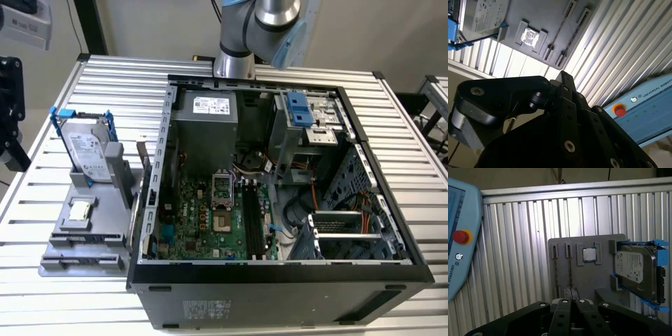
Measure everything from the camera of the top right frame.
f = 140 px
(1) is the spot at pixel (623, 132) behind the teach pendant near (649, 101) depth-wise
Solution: no
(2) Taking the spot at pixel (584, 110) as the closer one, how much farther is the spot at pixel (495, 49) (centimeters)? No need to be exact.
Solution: Depth difference is 25cm.
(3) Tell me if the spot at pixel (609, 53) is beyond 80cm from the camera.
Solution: no
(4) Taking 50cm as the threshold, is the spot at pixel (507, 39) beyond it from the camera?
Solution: no
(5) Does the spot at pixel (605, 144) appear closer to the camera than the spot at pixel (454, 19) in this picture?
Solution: yes
